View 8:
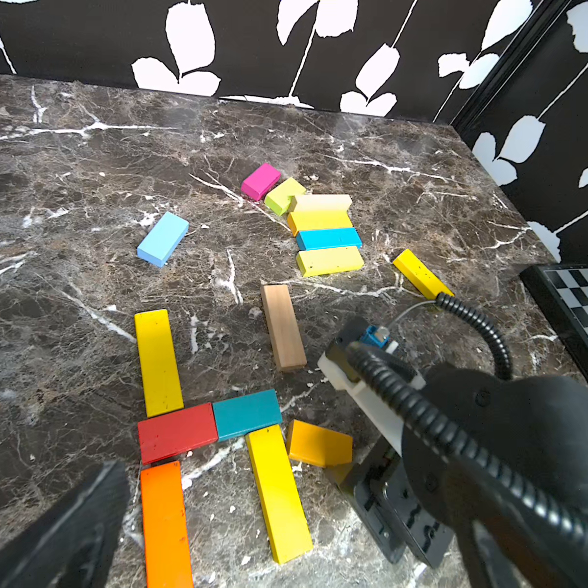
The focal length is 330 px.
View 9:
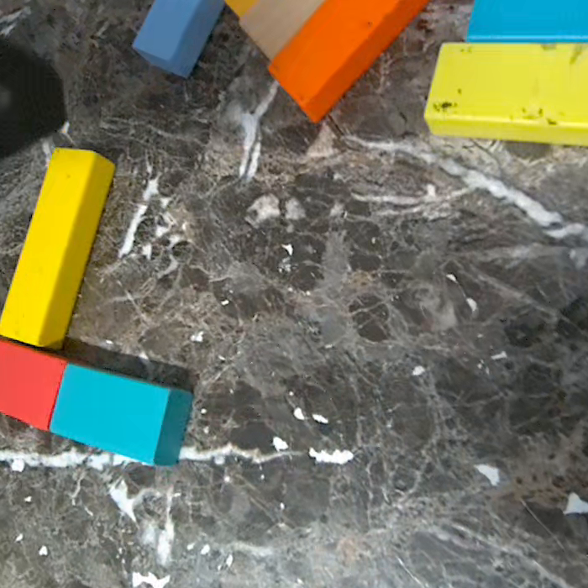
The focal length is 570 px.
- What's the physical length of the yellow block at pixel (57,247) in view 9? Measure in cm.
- approximately 9.0 cm
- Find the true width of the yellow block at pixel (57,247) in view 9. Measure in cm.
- approximately 3.3 cm
